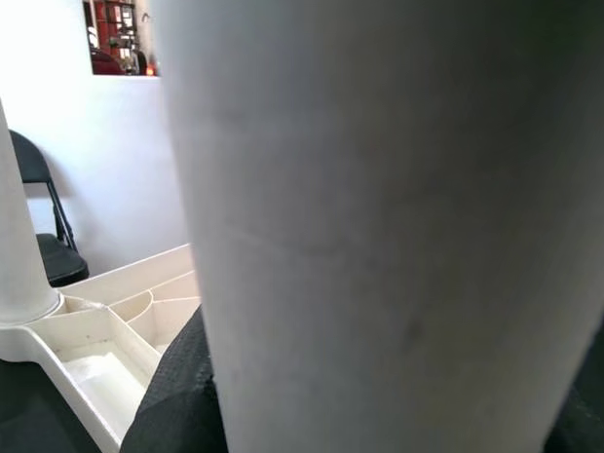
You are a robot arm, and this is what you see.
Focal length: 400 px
pixel column 334, row 313 observed depth: 0.052 metres
pixel column 484, row 168 observed depth: 0.044 metres
pixel column 307, row 296 observed depth: 0.053 metres
pixel column 428, row 366 observed depth: 0.053 metres
pixel column 271, row 172 observed depth: 0.049 metres
pixel column 514, row 375 observed depth: 0.055 metres
pixel column 336, row 161 range from camera: 0.046 metres
